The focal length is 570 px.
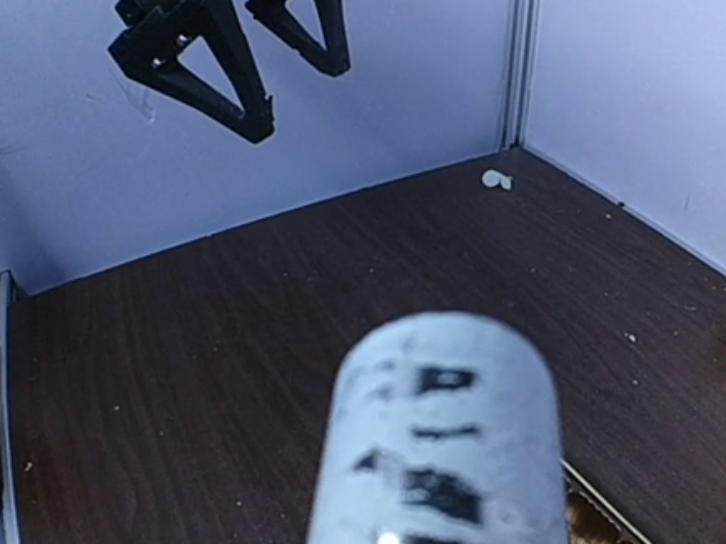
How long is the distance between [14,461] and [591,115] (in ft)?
2.447

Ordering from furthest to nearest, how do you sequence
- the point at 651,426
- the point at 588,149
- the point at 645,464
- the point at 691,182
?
the point at 588,149 → the point at 691,182 → the point at 651,426 → the point at 645,464

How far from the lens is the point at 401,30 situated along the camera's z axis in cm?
66.3

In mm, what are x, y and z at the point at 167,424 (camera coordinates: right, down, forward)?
(-155, 118, 417)

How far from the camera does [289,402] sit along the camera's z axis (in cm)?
43.4

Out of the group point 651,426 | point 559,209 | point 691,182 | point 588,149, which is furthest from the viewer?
point 588,149

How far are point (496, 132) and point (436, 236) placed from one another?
0.981ft

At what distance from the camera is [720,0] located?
18.09 inches

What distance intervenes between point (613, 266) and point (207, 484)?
1.462 feet

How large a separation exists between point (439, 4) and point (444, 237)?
1.019 ft

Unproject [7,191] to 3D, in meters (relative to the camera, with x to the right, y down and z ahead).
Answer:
(-0.396, -0.087, 0.542)

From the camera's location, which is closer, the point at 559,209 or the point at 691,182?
the point at 691,182

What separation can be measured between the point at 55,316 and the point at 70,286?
0.048 metres

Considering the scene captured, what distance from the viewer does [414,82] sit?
2.342 feet

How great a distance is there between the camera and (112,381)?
454 mm

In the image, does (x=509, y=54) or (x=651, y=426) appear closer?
(x=651, y=426)

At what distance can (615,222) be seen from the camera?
622 millimetres

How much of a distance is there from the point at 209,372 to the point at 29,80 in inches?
13.97

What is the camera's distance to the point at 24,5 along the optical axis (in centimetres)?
45.4

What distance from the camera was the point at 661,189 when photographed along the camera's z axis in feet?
2.014

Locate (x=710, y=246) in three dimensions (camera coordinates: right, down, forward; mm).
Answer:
(400, -30, 570)

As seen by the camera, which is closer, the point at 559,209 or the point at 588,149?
the point at 559,209

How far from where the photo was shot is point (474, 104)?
774 millimetres
